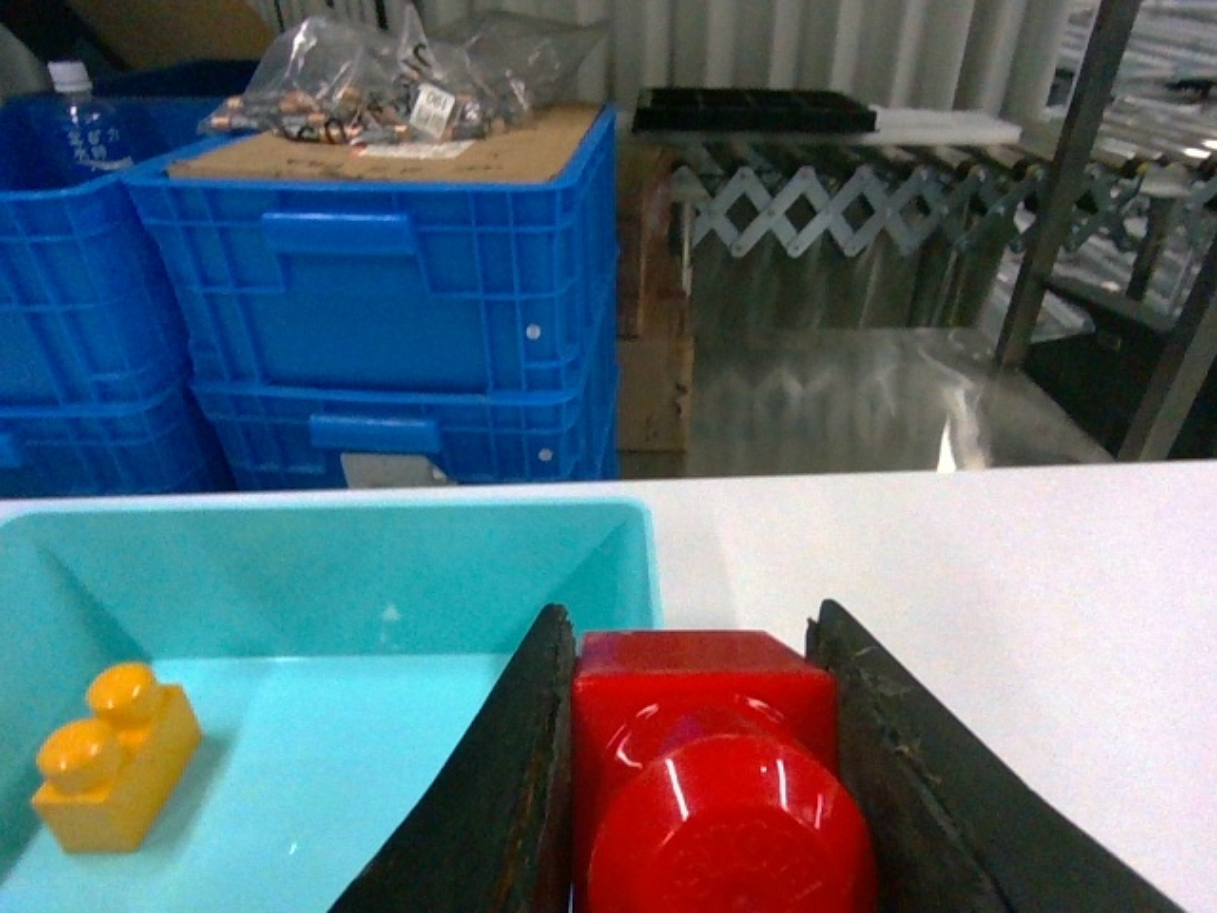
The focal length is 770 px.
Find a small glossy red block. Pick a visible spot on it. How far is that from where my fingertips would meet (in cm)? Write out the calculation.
Where the fingertips would meet: pixel (686, 649), depth ≈ 10.1 cm
Small glossy red block: pixel (712, 807), depth ≈ 6.7 cm
Forward = object depth − fingertip depth = 6.7 − 10.1 = -3.4 cm
Right of the fingertips ≈ -0.1 cm
Down from the fingertips ≈ 0.6 cm
Distance = √(forward² + right² + down²) = √((-3.4)² + (-0.1)² + 0.6²) = 3.5 cm
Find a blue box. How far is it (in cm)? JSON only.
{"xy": [314, 284], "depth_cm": 55.9}
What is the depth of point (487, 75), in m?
0.75
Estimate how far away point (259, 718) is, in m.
0.39
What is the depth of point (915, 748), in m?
0.07
